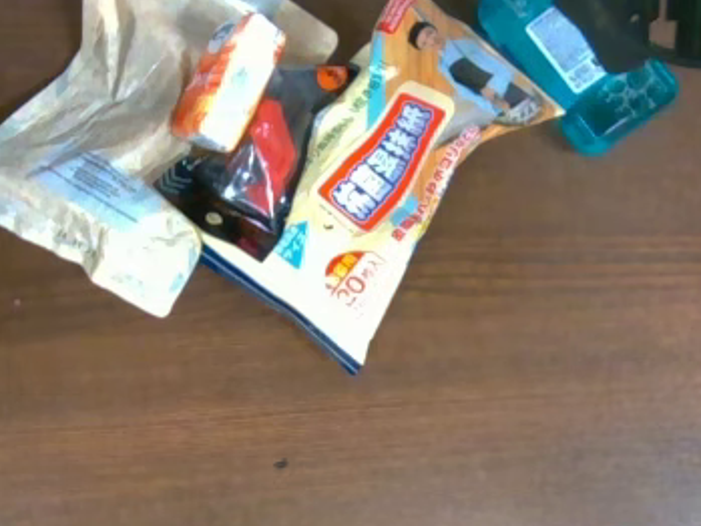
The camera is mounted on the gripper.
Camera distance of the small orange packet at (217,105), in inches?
approximately 14.2 in
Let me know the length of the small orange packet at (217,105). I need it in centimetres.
approximately 8.0 cm
